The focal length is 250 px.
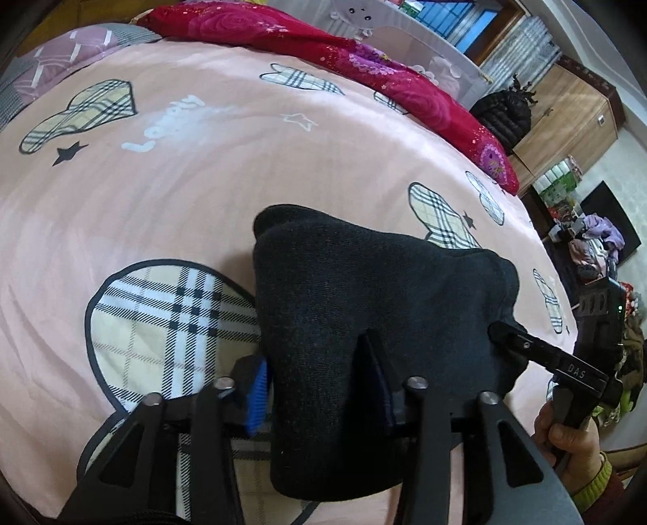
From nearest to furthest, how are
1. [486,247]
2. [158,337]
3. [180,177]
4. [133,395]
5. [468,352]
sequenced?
[133,395] < [158,337] < [468,352] < [180,177] < [486,247]

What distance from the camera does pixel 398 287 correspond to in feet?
0.438

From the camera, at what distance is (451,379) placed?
0.129 meters

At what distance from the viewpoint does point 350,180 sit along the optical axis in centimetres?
28.9

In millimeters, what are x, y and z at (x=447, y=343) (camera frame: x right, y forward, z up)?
(82, 138, -46)

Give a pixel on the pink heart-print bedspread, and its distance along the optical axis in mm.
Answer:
[182, 194], 179 mm

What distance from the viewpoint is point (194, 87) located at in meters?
0.267

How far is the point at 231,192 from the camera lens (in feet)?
0.664

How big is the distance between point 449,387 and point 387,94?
2.639 ft

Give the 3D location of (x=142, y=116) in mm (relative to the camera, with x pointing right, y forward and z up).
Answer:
(-211, 199, 185)

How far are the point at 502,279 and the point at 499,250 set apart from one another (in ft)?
1.112

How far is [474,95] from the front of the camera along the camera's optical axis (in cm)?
114.5

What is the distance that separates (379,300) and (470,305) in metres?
0.087

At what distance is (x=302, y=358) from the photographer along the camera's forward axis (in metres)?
0.099

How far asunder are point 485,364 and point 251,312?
17.9cm

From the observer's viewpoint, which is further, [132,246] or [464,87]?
[464,87]

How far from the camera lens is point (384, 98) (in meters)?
0.616

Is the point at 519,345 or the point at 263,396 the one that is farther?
the point at 519,345
